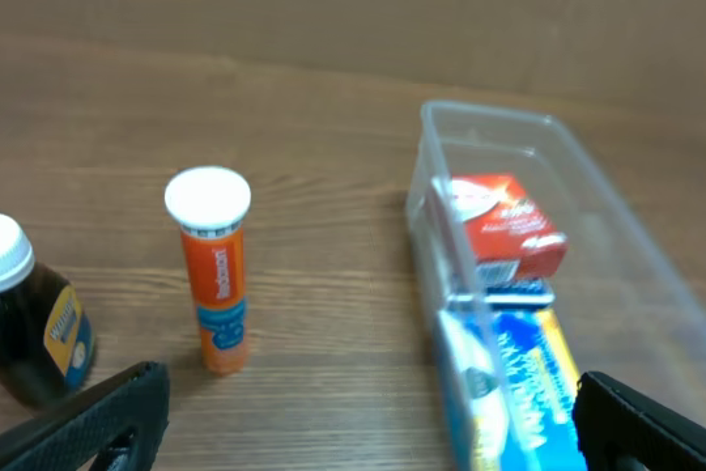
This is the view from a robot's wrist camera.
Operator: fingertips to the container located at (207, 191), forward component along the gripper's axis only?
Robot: 0.099 m.
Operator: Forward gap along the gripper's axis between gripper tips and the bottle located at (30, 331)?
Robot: 0.084 m.
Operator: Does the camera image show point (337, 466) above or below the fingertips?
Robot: Below.
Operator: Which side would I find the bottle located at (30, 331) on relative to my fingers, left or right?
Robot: Left.
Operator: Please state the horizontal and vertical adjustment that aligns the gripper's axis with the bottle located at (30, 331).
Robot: Left 0.157 m, down 0.052 m.
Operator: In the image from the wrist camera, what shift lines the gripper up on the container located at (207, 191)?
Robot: Left 0.069 m, up 0.010 m.
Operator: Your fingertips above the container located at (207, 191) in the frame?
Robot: No.
